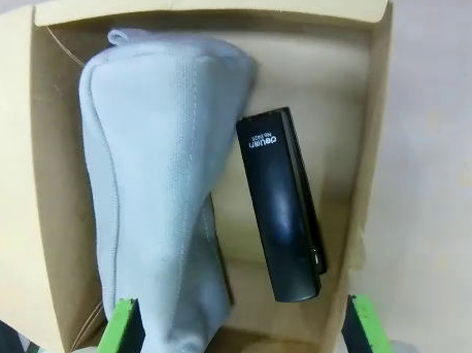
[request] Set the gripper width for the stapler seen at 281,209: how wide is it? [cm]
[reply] Maybe 4 cm.
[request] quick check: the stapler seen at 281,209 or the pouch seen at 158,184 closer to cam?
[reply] The pouch, I think.
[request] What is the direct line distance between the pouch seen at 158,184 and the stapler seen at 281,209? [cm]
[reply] 8 cm or so.
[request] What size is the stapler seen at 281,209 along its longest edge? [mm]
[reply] About 122 mm, I think.
